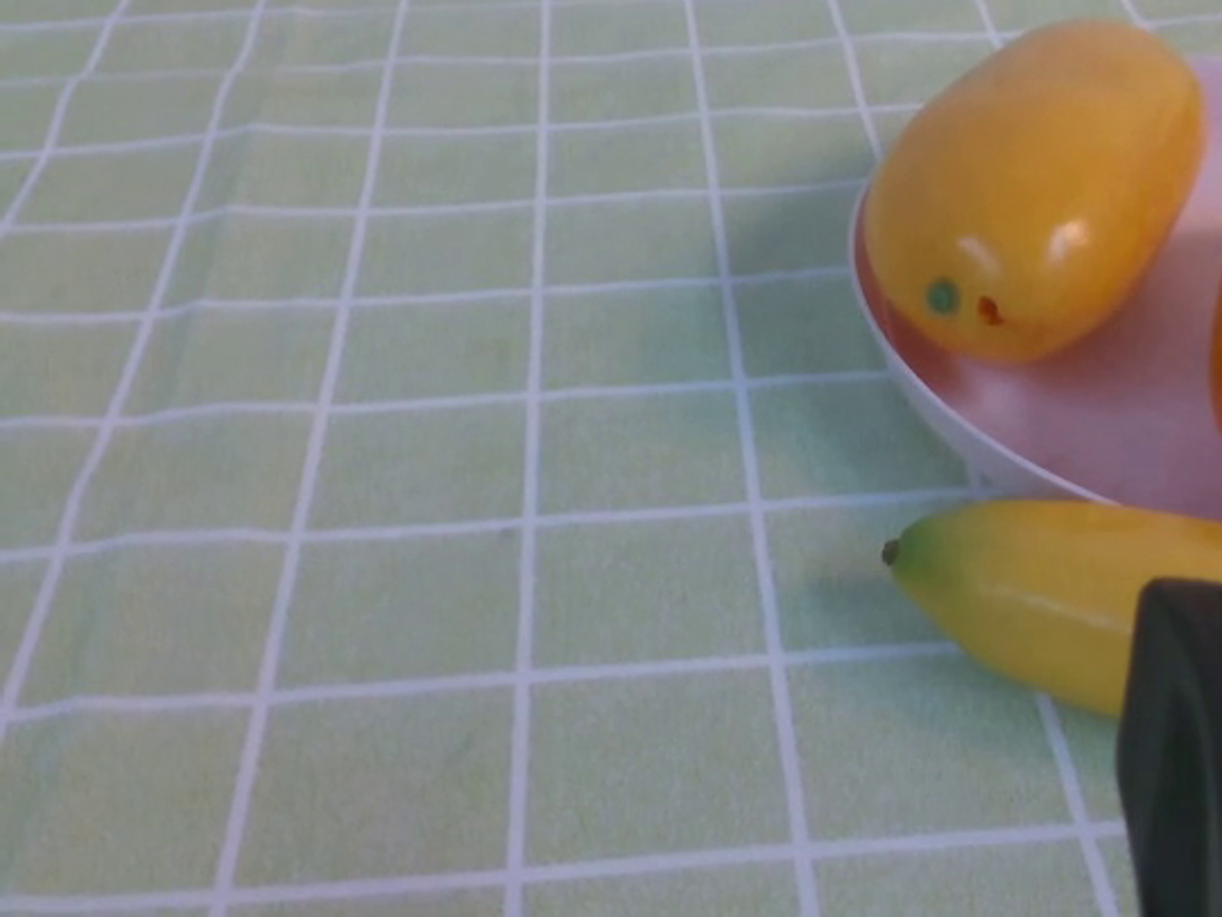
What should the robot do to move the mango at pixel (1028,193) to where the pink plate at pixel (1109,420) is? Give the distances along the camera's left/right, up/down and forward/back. Right by 2.5 centimetres, down by 4.5 centimetres, forward by 3.1 centimetres.
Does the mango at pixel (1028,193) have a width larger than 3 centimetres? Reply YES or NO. YES.
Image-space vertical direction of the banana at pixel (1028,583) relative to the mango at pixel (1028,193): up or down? Down.
